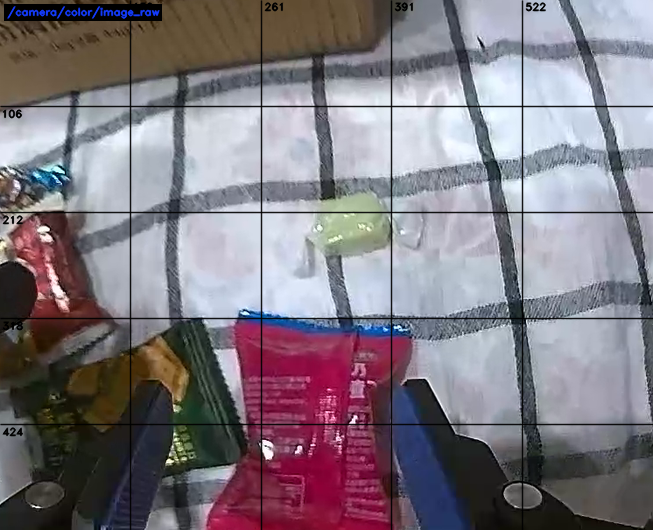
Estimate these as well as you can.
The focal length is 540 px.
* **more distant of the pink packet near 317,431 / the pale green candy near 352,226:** The pale green candy
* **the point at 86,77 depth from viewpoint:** 0.209 m
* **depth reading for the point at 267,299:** 0.188 m
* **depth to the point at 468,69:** 0.201 m
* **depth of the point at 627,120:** 0.186 m
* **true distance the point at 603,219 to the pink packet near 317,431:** 0.124 m
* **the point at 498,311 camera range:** 0.176 m
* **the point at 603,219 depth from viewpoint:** 0.177 m
